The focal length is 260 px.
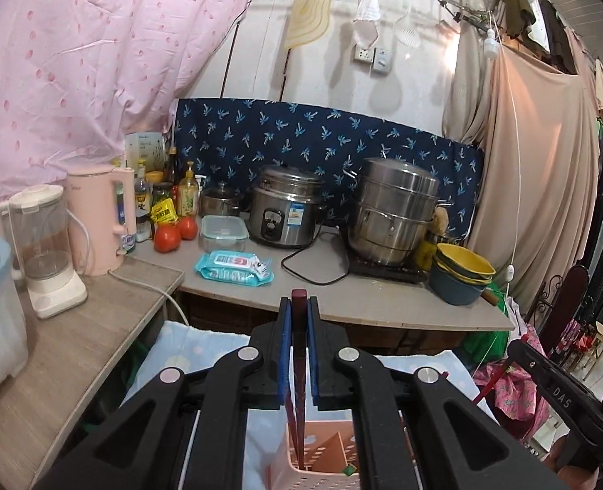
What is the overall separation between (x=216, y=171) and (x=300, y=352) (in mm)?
1117

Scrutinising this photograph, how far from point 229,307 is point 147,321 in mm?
251

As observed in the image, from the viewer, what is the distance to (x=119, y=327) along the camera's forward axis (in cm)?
35.8

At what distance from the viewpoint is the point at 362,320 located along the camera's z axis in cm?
59.7

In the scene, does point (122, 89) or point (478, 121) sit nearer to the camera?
point (122, 89)

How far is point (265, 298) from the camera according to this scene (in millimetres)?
606

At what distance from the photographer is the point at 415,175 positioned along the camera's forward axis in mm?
683

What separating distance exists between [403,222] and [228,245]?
20.67 inches

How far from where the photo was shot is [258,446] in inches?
10.90

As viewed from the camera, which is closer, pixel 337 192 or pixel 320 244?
pixel 320 244

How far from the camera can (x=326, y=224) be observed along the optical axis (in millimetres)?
1161

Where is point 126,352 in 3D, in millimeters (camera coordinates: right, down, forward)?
(-333, 209, 374)

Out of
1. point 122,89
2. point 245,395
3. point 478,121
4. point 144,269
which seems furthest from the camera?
point 478,121

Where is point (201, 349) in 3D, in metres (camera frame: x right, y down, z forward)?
(-0.186, 0.197, 0.425)

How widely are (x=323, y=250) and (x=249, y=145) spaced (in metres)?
0.55

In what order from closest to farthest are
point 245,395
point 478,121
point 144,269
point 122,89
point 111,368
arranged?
point 245,395 → point 111,368 → point 144,269 → point 122,89 → point 478,121

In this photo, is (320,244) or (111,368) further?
(320,244)

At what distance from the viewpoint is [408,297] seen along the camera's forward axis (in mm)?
728

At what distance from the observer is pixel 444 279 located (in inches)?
28.41

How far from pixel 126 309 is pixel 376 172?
2.439ft

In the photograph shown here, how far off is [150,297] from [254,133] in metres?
0.80

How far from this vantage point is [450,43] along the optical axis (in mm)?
852

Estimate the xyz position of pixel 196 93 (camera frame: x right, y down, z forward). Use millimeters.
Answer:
(-509, -730, 1005)
